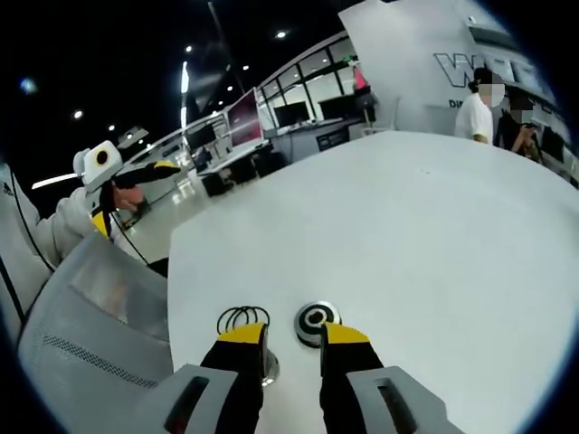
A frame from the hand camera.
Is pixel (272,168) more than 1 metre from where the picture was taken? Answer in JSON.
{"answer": true}
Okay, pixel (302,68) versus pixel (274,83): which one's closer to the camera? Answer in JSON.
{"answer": "pixel (302,68)"}
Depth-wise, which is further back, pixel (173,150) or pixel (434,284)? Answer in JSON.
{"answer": "pixel (173,150)"}
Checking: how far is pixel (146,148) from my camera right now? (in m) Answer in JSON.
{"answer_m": 3.52}
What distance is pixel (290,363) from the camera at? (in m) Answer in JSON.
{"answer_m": 0.14}
